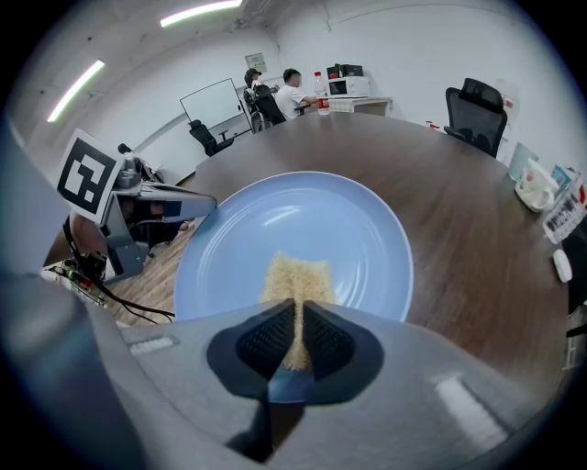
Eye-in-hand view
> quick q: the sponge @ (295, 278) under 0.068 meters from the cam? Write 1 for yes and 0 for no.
0
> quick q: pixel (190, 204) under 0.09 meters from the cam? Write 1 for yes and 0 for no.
0
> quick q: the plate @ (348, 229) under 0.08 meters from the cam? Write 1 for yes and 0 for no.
0
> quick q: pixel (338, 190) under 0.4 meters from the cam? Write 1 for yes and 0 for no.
1
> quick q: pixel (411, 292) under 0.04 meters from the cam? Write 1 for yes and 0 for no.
0
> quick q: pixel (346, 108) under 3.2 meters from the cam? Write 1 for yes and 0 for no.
1
